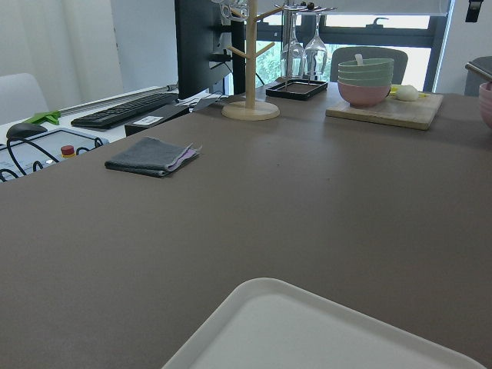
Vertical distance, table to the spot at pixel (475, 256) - 0.000m.
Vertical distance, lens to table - 0.249m.
